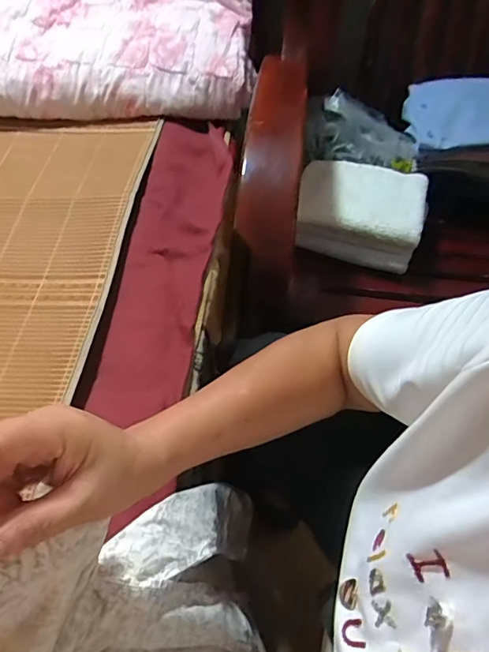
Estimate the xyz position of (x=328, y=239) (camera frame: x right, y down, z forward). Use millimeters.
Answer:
(129, -133, 774)

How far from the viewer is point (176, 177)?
0.712 meters

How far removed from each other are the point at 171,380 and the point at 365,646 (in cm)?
32.2

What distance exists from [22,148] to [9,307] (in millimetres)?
295

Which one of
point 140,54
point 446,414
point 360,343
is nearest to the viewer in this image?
point 446,414

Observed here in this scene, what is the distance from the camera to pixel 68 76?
76.2 centimetres

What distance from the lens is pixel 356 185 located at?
80.9 cm

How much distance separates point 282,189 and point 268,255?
0.078 m

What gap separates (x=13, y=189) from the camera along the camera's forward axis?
70.3 cm

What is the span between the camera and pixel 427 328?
36.5 centimetres

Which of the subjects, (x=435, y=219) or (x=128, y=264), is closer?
(x=128, y=264)

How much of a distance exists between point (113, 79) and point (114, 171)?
182 millimetres

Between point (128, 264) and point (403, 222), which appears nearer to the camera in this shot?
point (128, 264)

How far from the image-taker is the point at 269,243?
0.592 meters

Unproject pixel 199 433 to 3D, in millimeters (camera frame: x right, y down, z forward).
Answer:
(-33, 79, 371)

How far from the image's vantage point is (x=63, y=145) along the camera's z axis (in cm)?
74.6

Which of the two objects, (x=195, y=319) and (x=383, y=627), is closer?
(x=383, y=627)

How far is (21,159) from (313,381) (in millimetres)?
566

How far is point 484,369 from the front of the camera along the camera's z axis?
0.900ft

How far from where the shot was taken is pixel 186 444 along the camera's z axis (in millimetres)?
366

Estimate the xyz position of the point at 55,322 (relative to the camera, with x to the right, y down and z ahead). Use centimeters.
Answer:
(-21.4, -0.4, 57.1)

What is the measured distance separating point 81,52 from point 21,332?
0.452 meters

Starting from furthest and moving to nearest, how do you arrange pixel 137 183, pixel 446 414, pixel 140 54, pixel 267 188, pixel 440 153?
pixel 440 153
pixel 140 54
pixel 137 183
pixel 267 188
pixel 446 414
